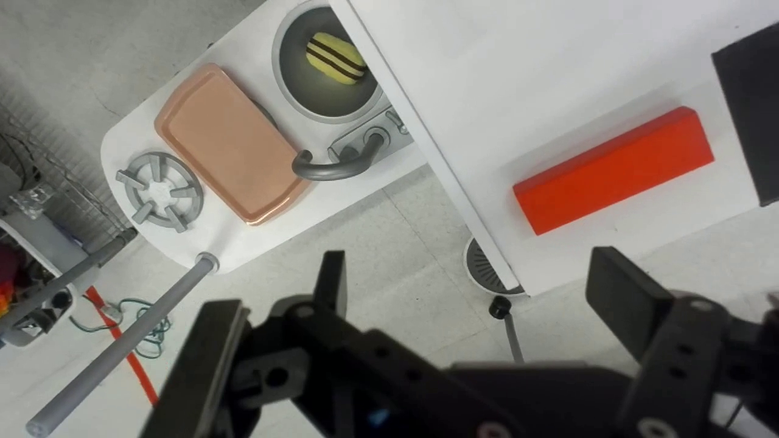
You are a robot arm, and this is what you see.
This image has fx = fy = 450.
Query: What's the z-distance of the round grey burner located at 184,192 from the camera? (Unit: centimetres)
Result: 71.7 cm
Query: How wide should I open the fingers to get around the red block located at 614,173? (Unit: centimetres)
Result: 3.1 cm
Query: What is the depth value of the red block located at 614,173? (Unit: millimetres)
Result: 229 mm
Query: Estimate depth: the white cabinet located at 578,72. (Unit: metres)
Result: 0.224 m
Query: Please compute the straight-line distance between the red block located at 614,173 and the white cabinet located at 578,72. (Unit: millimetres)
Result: 54 mm
